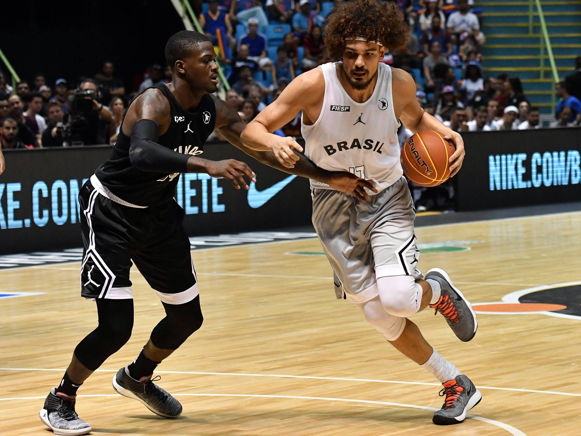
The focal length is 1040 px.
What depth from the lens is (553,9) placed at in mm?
23319

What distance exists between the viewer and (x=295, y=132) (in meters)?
15.7

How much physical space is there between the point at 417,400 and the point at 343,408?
390 mm

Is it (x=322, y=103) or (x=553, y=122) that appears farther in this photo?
(x=553, y=122)

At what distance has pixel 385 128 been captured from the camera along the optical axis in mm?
4840

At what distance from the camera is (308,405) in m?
5.16

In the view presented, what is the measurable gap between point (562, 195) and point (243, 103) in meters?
5.40

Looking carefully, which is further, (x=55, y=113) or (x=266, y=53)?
(x=266, y=53)

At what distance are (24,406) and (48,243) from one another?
6.98 m

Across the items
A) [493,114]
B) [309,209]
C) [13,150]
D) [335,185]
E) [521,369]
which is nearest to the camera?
[335,185]

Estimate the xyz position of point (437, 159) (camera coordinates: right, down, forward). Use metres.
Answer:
(0.69, -0.27, 4.83)

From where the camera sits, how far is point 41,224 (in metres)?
11.9

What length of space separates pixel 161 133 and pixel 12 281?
5770 millimetres

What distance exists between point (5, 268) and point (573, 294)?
5.76 metres

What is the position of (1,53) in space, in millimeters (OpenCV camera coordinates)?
(-4684, -2662, 16858)

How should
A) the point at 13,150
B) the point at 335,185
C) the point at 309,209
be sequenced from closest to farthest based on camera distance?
1. the point at 335,185
2. the point at 13,150
3. the point at 309,209

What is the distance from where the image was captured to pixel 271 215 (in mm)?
13902

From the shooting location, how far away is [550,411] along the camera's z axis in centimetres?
488

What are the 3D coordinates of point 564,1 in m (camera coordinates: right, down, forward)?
(6.22, -4.91, 23.54)

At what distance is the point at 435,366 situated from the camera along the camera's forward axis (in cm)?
493

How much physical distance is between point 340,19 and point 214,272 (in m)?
5.85

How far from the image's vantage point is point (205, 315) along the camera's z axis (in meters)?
7.94

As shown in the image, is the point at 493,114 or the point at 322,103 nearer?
the point at 322,103
